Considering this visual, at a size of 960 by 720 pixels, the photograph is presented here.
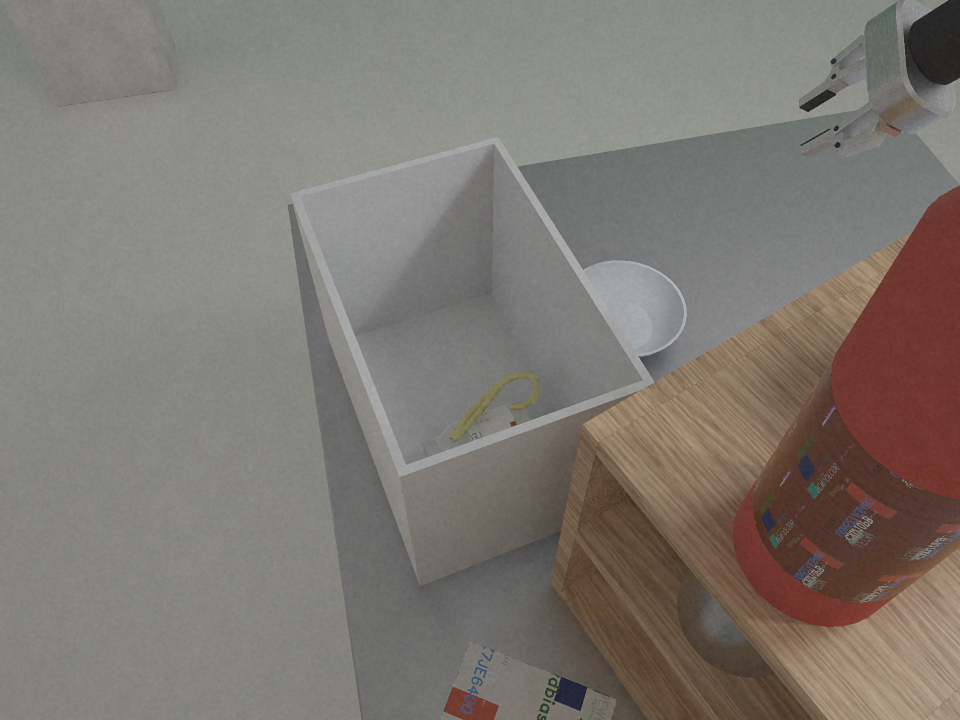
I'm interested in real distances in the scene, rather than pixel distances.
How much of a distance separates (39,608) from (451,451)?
1.144m

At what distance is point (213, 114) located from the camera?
211.0 centimetres

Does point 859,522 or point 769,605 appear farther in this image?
point 769,605

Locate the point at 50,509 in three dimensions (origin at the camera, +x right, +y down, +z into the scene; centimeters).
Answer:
(-79.0, 27.5, 146.2)

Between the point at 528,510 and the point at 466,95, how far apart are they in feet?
5.572

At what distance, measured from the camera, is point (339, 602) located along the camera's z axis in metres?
1.362

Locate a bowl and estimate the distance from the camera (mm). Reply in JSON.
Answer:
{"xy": [640, 303], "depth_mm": 905}

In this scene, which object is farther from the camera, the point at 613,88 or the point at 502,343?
the point at 613,88

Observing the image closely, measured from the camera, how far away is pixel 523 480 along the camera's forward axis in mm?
629

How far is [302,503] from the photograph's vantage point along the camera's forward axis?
4.815ft

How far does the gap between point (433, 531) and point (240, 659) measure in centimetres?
83.8

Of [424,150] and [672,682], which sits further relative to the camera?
[424,150]

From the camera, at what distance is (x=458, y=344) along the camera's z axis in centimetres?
87.7

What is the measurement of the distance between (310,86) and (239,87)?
7.64 inches

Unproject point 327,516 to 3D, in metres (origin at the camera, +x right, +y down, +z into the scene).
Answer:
(-0.279, 0.286, 1.453)

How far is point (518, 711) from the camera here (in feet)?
2.109

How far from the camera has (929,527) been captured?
1.032ft

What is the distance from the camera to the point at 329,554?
1.411m
